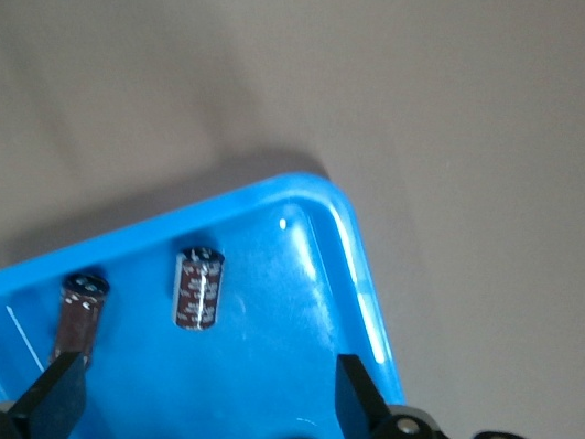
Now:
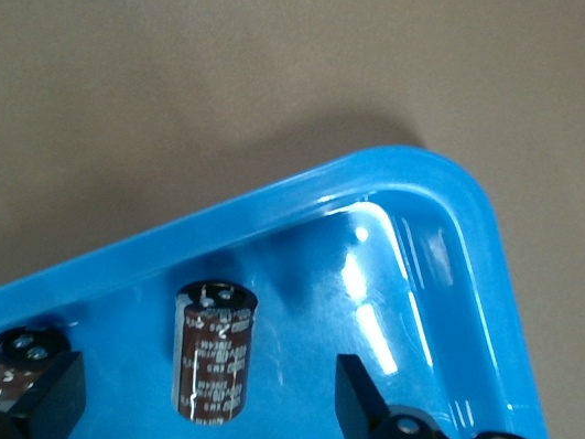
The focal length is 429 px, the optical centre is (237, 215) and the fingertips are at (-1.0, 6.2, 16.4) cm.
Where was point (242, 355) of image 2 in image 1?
[215, 290]
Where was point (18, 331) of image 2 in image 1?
[76, 275]
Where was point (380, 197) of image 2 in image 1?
[299, 201]
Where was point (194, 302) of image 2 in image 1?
[187, 258]
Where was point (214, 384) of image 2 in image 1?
[197, 305]
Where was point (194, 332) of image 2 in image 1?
[188, 274]
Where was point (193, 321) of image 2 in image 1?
[187, 268]
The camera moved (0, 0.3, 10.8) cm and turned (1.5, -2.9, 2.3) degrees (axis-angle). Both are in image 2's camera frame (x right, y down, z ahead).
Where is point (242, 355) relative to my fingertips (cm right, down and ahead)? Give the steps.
Match in image 1: (215, 290)
Lens distortion: small
With the camera's turn undone = (215, 290) rotated by (-1.5, 2.9, -2.3) degrees = (240, 302)
Parallax in y = 302 - 355 = -53 px
Pixels from centre = 302 - 215 = 87 px
Depth = (focal length * move down - pixels from centre * move ahead) / parallax = (429 * 0.3 - 87 * 10.8) / (-53) = (128.7 - 939.6) / (-53) = -810.9 / (-53) = 15.3 cm
Right of the camera = (x - centre x) * depth / focal length = (242 - 237) * 15.3 / 429 = 0.2 cm
Down from the camera = (y - centre y) * depth / focal length = (355 - 215) * 15.3 / 429 = 5.0 cm
From the fingertips = (right, down, depth) - fingertips = (0.2, 5.0, 15.3) - (-1.0, 6.2, 16.4) = (1.2, -1.2, -1.1) cm
Would closing now pinch that exact spot? maybe
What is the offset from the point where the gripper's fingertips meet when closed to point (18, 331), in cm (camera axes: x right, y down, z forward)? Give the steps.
Match in image 1: (76, 275)
Lens distortion: small
With the camera's turn undone = (76, 275) rotated by (-1.5, 2.9, -2.3) degrees = (102, 291)
Parallax in x = 102 - 18 = 84 px
Pixels from centre = 102 - 237 = -135 px
Depth = (focal length * move right - pixels from centre * move ahead) / parallax = (429 * 0 - (-135) * 10.8) / 84 = (0 - (-1458)) / 84 = 1458 / 84 = 17.4 cm
Right of the camera ≈ -9.0 cm
Down from the camera ≈ 4.8 cm
From the fingertips = (right, down, depth) - fingertips = (-9.0, 4.8, 17.4) - (-1.0, 6.2, 16.4) = (-8.0, -1.4, 1.0) cm
Would closing now pinch that exact spot? no
